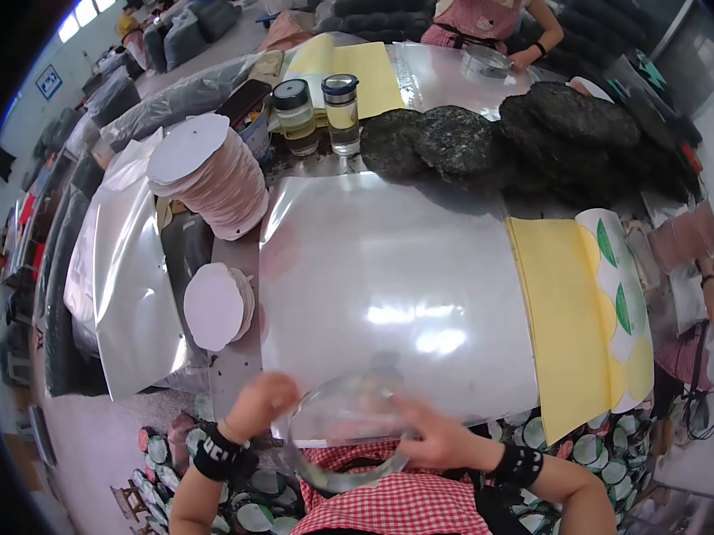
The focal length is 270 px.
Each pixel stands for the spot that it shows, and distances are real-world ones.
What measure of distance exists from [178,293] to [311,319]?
0.325 m

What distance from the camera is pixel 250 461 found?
1.011 metres

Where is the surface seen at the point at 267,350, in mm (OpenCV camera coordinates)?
(-172, 154, 482)

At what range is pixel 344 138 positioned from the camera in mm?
579

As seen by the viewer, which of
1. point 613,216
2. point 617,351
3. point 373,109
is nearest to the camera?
point 617,351

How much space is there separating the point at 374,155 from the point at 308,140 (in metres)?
0.178

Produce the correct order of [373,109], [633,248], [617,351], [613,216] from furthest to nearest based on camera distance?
[373,109] → [613,216] → [633,248] → [617,351]

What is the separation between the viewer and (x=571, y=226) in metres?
0.496

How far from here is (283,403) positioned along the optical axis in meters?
0.389

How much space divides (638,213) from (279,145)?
1.130m

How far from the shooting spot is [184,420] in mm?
1179

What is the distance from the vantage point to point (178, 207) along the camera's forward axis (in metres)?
0.590

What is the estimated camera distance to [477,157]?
49.1 cm

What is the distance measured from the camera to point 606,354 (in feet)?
1.289

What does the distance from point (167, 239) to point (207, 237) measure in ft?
0.428

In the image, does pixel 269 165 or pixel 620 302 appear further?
pixel 269 165

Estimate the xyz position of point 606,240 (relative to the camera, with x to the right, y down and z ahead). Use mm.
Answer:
(564, -74, 430)

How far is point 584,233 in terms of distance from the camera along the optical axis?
1.527ft

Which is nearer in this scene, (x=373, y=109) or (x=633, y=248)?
(x=633, y=248)

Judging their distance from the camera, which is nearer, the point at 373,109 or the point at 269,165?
the point at 269,165

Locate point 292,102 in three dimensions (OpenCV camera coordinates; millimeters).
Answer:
(-139, -333, 471)

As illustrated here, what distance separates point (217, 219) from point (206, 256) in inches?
4.69

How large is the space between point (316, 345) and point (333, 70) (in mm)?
870
